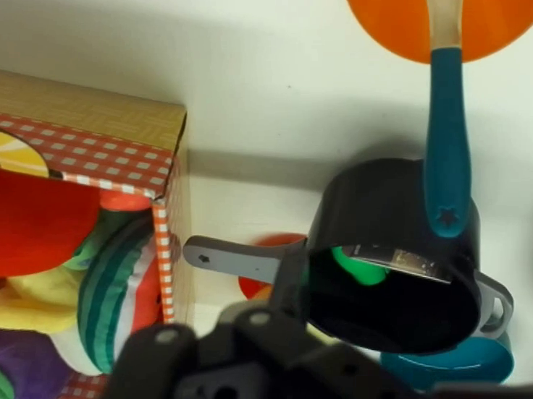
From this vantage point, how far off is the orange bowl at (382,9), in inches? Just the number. 8.7
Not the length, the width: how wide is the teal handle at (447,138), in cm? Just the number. 1.5
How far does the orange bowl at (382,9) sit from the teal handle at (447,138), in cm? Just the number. 6.4
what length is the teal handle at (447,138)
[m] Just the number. 0.074
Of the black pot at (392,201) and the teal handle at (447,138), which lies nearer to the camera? teal handle
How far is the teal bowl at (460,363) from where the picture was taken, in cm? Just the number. 50.1
